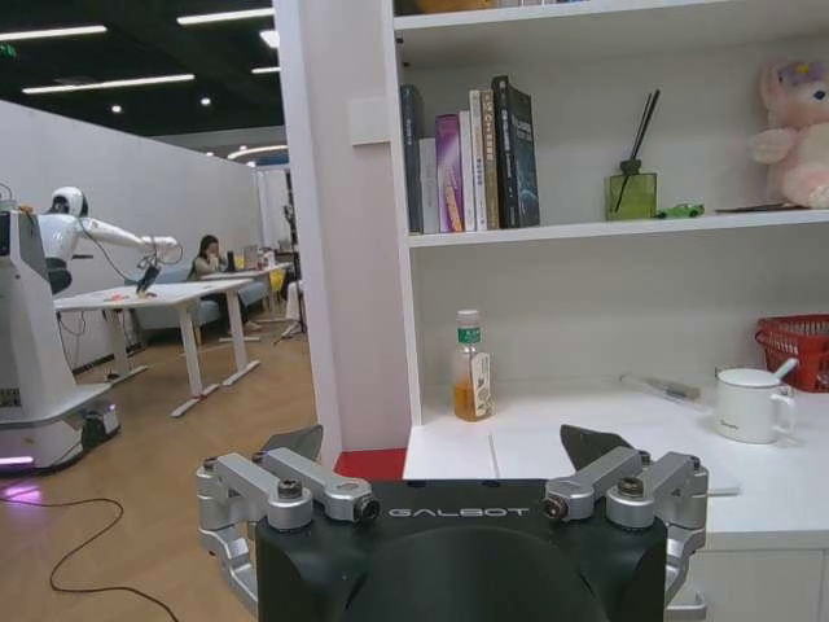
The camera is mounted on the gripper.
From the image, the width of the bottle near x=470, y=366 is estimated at 63 mm.
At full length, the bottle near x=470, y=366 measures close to 202 mm.
